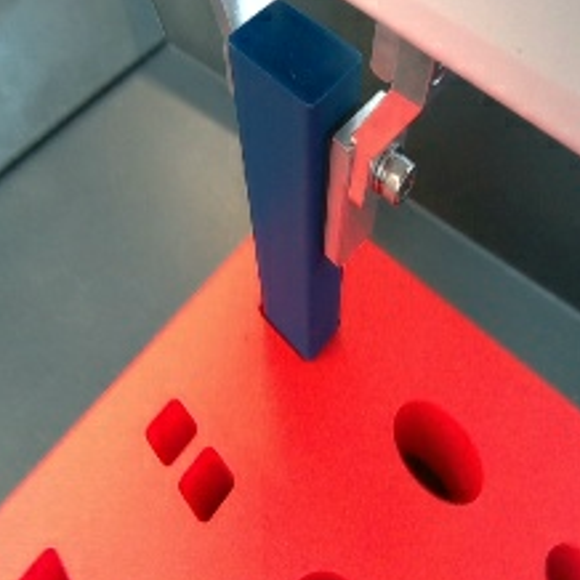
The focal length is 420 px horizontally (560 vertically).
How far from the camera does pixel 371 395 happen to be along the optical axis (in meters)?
0.184

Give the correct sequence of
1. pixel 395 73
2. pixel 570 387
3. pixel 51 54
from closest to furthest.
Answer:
pixel 395 73, pixel 570 387, pixel 51 54

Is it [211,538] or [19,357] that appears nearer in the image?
[211,538]

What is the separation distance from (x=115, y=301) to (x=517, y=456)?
0.239 metres

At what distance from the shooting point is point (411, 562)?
0.502 feet

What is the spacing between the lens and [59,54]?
36.5 centimetres

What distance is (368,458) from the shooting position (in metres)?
0.172

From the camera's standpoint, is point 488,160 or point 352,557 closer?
point 352,557

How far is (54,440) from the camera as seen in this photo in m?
0.238

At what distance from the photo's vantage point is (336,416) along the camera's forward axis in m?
0.181

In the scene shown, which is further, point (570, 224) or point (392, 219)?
point (392, 219)

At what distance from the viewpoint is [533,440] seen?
0.555 feet

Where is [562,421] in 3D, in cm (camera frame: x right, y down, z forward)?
(11.2, 4.1, 17.2)

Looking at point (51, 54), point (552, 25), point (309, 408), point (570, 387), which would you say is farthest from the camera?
point (51, 54)

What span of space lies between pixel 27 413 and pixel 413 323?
22.6 centimetres

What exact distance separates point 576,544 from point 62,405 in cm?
25.9

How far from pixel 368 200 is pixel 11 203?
32.1 centimetres

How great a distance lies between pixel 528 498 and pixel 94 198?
31.6 centimetres

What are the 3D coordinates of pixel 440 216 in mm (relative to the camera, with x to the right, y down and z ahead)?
(101, -37, 280)

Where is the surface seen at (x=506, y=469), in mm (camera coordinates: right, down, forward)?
(86, 53, 165)

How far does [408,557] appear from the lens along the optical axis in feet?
0.506

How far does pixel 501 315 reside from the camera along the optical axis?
24.6cm
